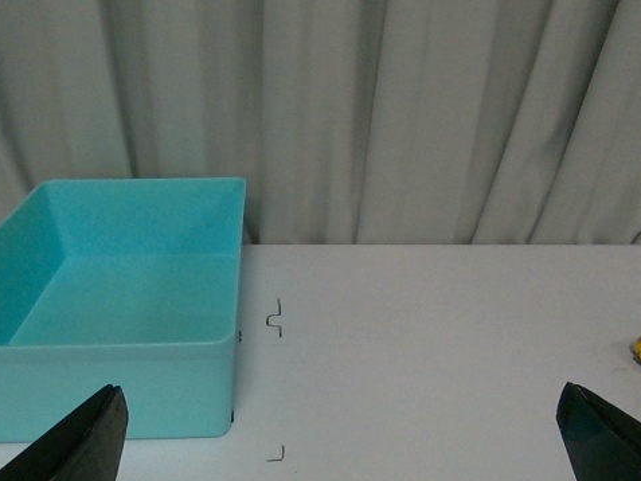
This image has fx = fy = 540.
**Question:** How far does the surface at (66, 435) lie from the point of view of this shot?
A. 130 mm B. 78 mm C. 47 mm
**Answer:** B

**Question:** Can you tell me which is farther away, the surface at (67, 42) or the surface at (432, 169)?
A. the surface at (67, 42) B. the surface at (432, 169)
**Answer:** B

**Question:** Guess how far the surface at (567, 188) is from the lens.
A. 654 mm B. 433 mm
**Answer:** A

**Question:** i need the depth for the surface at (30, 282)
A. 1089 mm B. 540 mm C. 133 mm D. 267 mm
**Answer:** B

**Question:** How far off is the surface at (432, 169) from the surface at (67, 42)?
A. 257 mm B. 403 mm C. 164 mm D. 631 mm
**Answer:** B

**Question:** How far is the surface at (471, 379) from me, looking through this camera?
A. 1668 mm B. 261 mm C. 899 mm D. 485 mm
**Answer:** D

